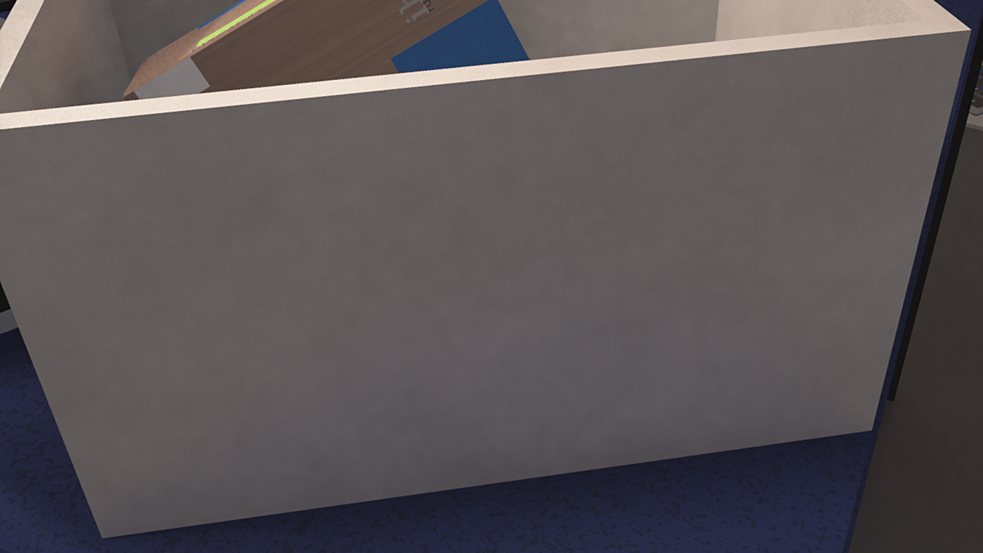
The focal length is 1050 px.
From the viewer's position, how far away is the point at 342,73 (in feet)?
1.245

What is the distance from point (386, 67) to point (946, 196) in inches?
35.82

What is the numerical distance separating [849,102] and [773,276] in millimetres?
67

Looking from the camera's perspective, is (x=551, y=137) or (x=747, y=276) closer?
(x=551, y=137)

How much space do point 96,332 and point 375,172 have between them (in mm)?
106

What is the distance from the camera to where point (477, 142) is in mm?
317

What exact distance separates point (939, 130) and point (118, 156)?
254mm

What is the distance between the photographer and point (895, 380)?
1.285 m

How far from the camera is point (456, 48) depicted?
15.10 inches

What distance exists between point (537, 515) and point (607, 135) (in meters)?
0.151

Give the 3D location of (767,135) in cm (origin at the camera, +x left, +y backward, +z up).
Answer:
(-8.7, -33.1, 4.4)

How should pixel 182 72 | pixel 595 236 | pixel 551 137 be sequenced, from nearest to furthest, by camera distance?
pixel 551 137 < pixel 595 236 < pixel 182 72

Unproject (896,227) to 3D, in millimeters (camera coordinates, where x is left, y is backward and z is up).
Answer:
(-139, -361, 17)

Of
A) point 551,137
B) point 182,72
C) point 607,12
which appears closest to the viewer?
point 551,137

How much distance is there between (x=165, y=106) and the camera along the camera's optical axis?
299 mm

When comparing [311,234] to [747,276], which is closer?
[311,234]

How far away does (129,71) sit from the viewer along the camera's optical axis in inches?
19.12

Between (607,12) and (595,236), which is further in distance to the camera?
(607,12)

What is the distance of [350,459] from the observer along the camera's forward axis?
0.387 metres

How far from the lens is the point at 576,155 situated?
325 mm

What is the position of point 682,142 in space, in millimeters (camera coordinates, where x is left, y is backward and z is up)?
(-59, -328, 42)

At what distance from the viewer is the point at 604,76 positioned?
310 mm

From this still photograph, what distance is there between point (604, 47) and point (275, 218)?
24.6cm
